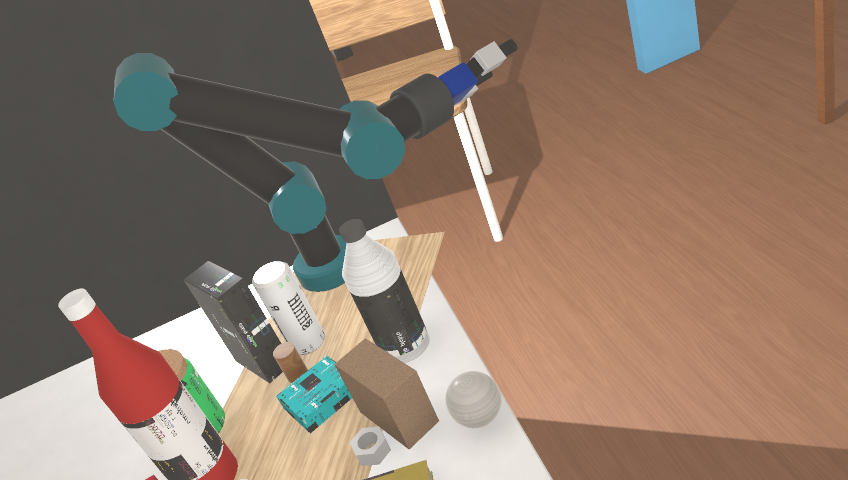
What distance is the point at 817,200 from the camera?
1.994m

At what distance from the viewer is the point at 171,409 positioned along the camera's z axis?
85.0 centimetres

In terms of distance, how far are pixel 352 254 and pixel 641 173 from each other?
1.598m

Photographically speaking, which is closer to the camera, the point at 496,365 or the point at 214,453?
the point at 214,453

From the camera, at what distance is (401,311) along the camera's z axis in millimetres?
963

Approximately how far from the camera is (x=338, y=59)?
12.638 ft

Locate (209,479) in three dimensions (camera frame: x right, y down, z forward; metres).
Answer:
(-0.251, 0.280, 0.907)

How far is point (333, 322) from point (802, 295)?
1183 mm

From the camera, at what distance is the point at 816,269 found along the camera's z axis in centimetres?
181.1

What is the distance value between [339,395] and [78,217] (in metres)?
0.589

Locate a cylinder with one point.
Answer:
[289,361]

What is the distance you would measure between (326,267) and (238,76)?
33.9 cm

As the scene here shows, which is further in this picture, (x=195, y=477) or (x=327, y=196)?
(x=327, y=196)

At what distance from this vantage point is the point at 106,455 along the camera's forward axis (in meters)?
1.044

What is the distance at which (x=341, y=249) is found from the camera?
47.11 inches

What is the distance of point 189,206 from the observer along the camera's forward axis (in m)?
1.308

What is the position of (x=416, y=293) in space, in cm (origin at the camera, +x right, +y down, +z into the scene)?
(-1.1, 7.7, 111.0)

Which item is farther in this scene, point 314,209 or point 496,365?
point 496,365
